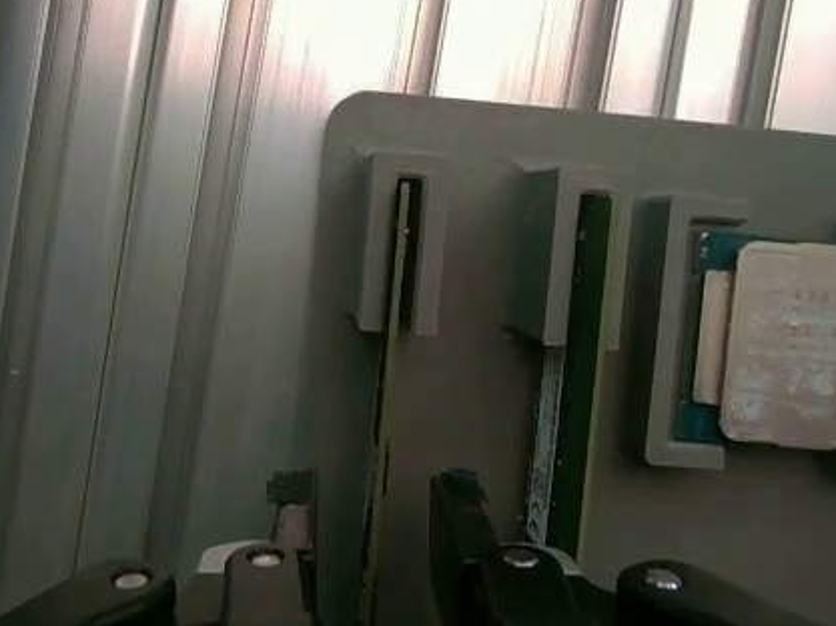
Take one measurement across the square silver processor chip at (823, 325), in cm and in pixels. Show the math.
Actual size: about 4.3 cm
Opposite edges: (809, 447), (833, 246)
Apparent size = sqrt((833 - 809)^2 + (447 - 246)^2) = 202 px
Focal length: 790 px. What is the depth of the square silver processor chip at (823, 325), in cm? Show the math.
Depth = focal length * actual size / apparent size = 790 * 4.3 / 202 = 16.8 cm
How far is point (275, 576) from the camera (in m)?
0.099
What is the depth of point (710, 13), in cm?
18.3
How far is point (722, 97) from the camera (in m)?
0.183
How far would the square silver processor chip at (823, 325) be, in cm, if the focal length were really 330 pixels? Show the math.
Depth = focal length * actual size / apparent size = 330 * 4.3 / 202 = 7.0 cm
